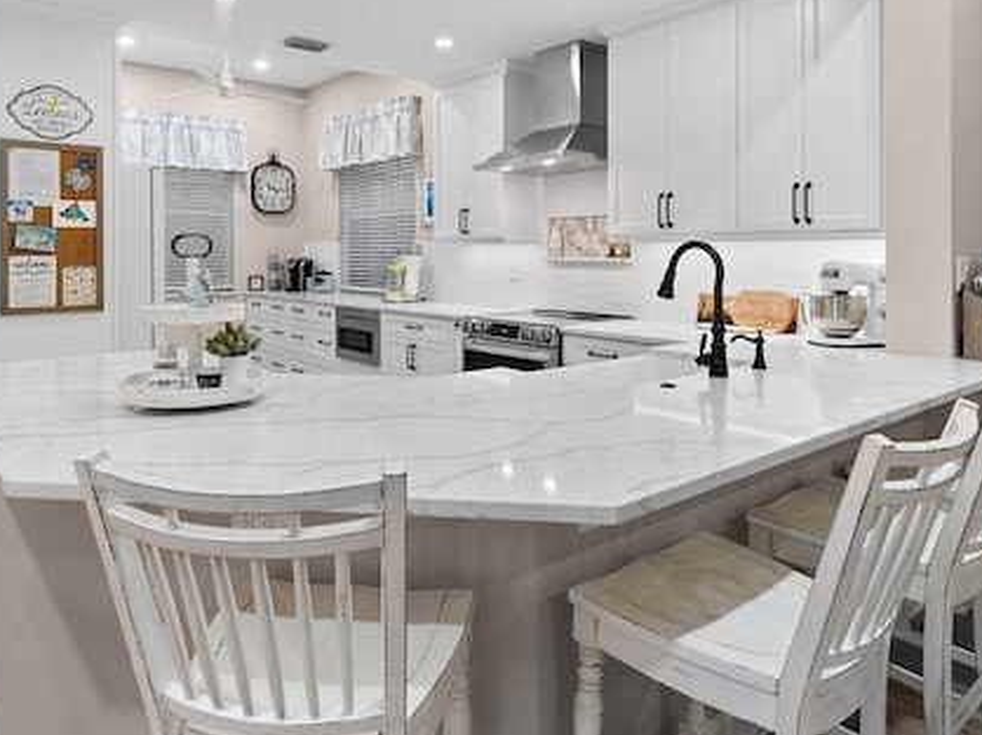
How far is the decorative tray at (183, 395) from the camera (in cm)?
176.4
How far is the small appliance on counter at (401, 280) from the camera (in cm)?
547.3
